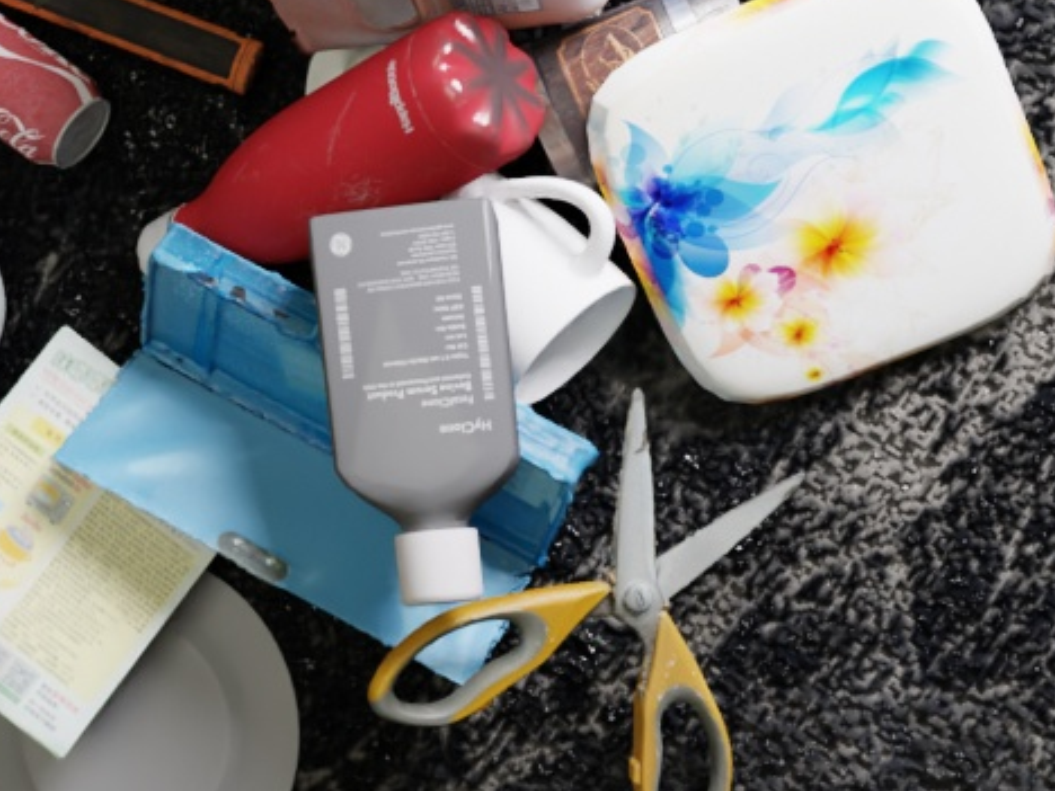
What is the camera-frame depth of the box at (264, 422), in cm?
96.9
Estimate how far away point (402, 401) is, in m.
0.893
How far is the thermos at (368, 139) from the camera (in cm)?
99.2
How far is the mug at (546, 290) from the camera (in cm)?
97.7
